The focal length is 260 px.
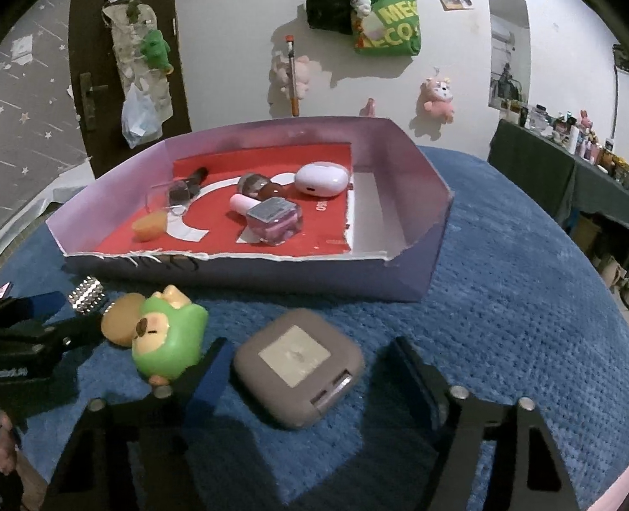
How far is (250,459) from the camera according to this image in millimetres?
79

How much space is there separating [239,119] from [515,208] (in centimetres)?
146.7

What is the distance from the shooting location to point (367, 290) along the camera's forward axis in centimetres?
13.7

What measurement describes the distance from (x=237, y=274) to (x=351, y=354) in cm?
7.3

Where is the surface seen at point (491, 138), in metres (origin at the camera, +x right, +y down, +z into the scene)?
(1.050, -0.720, 1.141)

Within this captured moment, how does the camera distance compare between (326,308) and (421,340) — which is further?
(326,308)

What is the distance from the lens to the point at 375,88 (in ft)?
3.67

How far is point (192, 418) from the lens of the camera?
63 mm

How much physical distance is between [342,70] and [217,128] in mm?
1148

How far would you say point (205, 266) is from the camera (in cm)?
13.0

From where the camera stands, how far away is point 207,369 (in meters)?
0.08

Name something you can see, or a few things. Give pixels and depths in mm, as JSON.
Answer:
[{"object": "white pebble case", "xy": [322, 179], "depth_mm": 230}, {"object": "brown square case", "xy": [299, 374], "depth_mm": 94}]

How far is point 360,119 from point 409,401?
28.9 cm

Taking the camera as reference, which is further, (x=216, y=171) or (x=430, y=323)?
(x=216, y=171)

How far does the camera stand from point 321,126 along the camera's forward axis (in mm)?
284

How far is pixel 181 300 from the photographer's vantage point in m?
0.12

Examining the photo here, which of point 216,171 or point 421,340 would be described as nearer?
point 421,340

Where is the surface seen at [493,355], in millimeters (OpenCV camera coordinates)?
(98, 52, 107)
